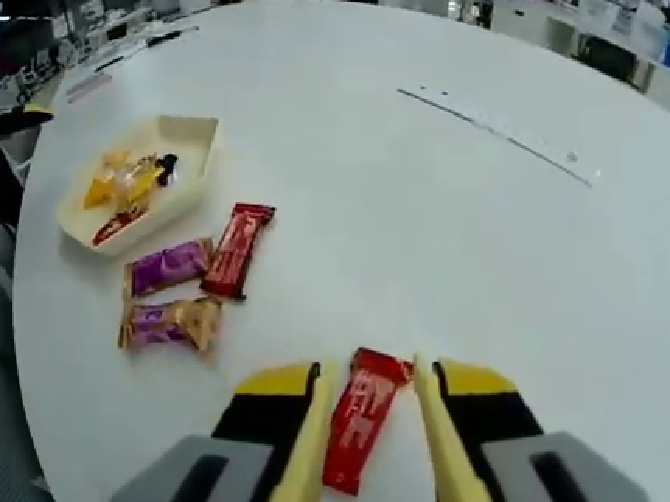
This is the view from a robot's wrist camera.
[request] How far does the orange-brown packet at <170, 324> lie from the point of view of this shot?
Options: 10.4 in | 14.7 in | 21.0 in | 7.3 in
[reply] 7.3 in
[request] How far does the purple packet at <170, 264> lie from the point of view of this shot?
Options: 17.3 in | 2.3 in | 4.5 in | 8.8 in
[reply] 8.8 in
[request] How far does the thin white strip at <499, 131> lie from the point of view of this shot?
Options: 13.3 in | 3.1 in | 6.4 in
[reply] 13.3 in
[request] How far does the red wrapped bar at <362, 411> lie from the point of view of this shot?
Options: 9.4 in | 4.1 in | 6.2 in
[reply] 6.2 in
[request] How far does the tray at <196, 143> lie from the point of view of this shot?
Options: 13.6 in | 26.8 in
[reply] 13.6 in
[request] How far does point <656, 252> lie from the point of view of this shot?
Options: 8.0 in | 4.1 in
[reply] 8.0 in
